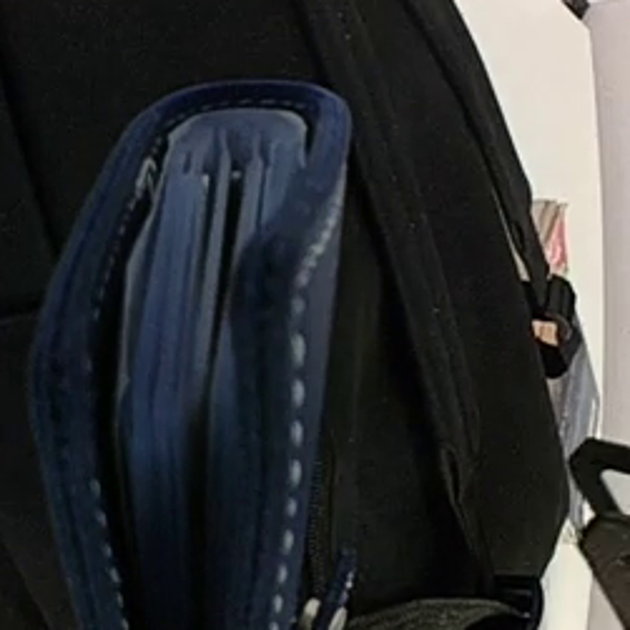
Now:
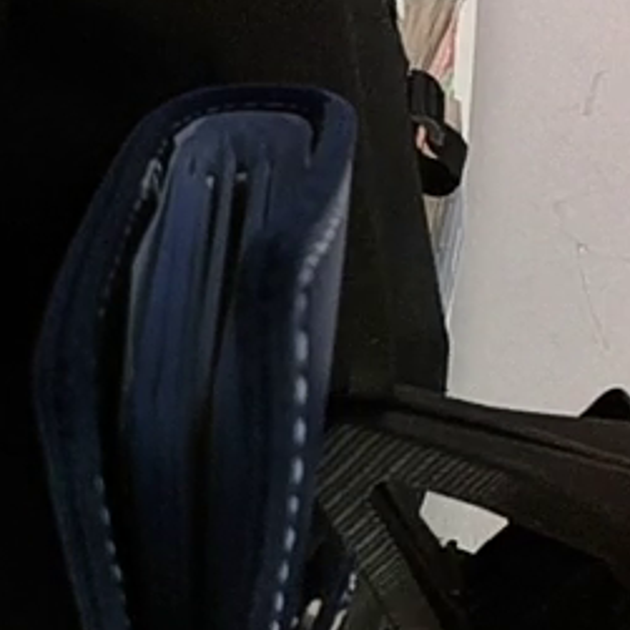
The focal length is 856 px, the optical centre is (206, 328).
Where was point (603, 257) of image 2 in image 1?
out of view
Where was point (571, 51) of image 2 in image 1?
out of view
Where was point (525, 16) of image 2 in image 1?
out of view
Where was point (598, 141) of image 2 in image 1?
out of view
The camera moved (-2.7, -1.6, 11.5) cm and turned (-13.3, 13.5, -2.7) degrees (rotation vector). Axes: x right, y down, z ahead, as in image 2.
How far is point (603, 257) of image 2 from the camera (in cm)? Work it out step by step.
In image 1: out of view, so can't triangulate
Depth by eye ~ 72.1 cm
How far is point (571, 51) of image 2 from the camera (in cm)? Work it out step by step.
In image 1: out of view, so can't triangulate
Depth by eye ~ 71.9 cm
